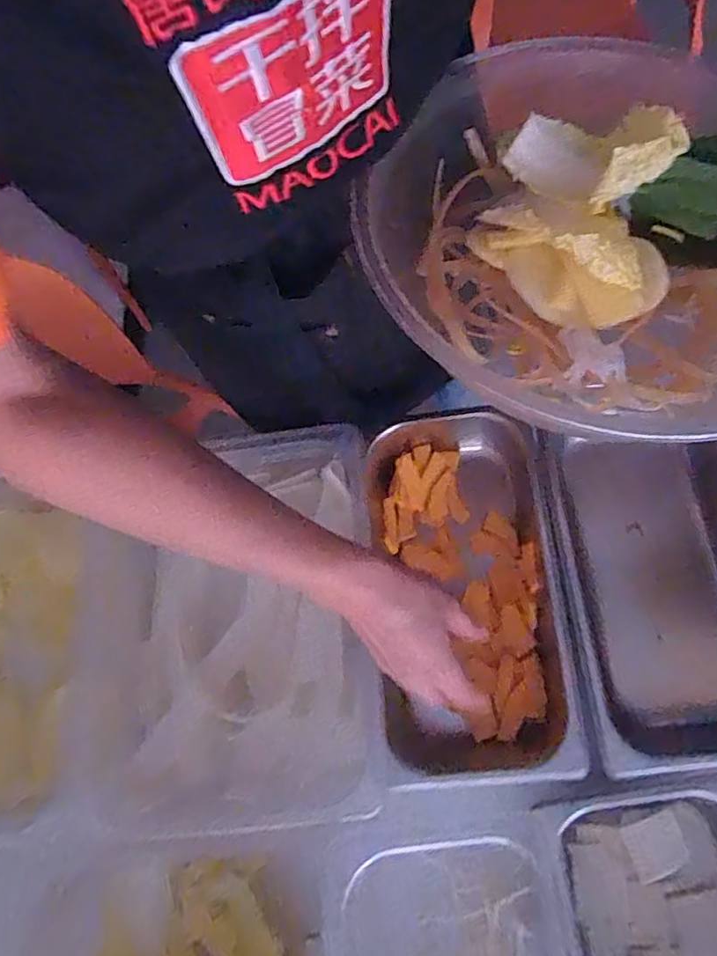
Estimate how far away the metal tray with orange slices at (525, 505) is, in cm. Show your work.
Edges: (455, 415), (489, 786)
Real size ≈ 35.6 cm
Apparent size = √((489 − 455)² + (786 − 415)²) = 373 px
Focal length ≈ 580 px
Depth = focal length × real size / apparent size = 580 × 35.6 / 373 = 55.4 cm
